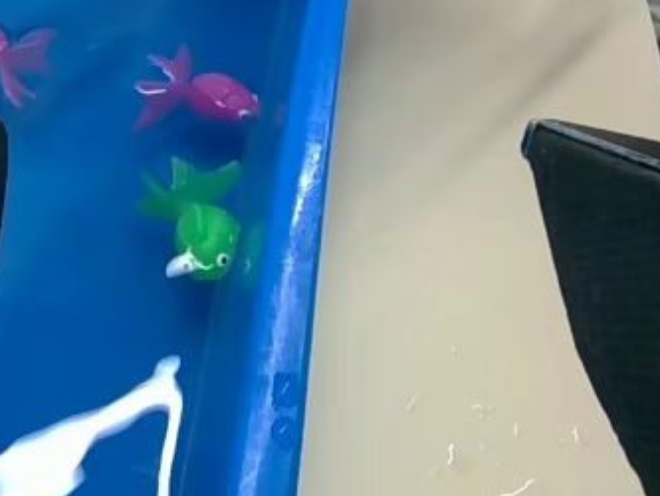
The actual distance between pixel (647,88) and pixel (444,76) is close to 0.089 m.
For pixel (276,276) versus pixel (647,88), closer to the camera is pixel (276,276).
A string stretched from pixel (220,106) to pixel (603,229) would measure 0.160 m.
